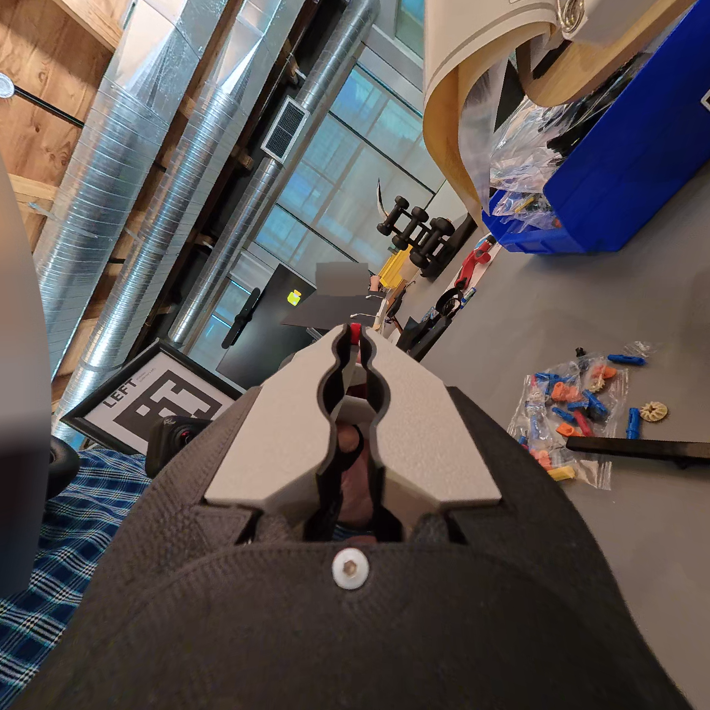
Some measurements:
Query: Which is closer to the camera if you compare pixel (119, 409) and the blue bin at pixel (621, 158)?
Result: The blue bin at pixel (621, 158).
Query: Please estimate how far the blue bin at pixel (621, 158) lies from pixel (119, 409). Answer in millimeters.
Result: 873 millimeters.
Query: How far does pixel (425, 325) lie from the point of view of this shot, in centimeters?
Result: 74.9 centimeters.
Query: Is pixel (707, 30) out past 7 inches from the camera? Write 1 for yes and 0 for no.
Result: 1
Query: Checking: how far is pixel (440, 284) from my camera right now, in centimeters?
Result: 100.7 centimeters.
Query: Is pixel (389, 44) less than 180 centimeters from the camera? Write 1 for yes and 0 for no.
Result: 0
